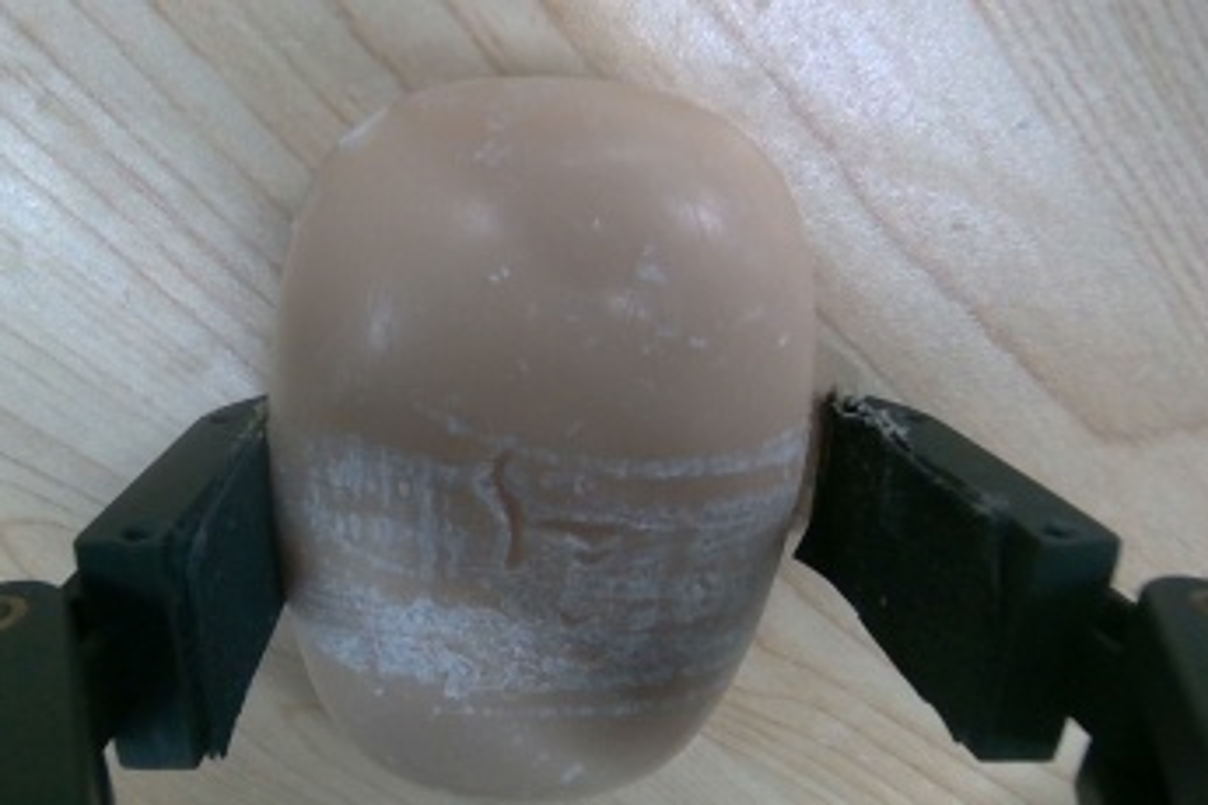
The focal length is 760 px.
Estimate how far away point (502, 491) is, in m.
0.072
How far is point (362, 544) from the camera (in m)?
0.076
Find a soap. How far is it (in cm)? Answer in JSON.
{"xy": [540, 390], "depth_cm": 6.8}
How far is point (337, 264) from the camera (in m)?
0.069
